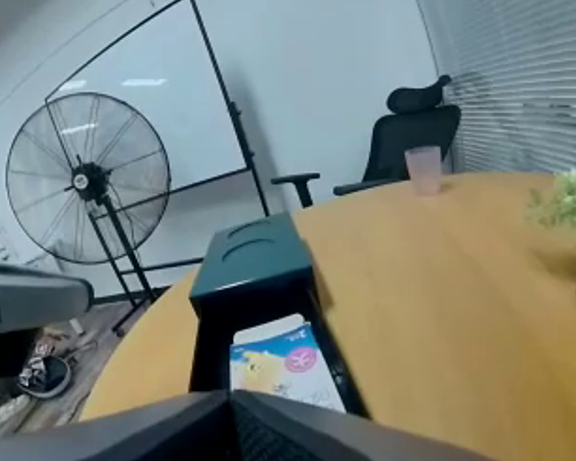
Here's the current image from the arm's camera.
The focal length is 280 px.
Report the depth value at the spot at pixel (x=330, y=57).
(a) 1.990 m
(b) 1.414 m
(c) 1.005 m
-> b
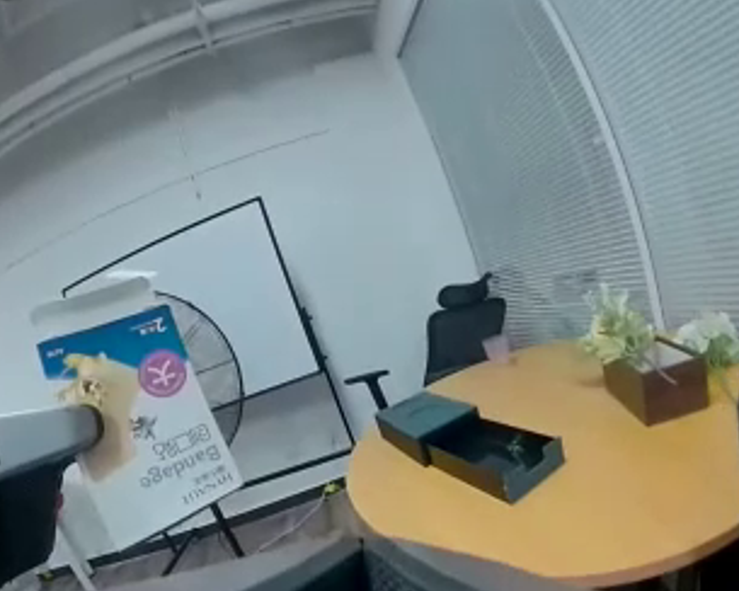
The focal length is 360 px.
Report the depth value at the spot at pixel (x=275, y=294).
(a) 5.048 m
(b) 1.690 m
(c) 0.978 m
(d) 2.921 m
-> b
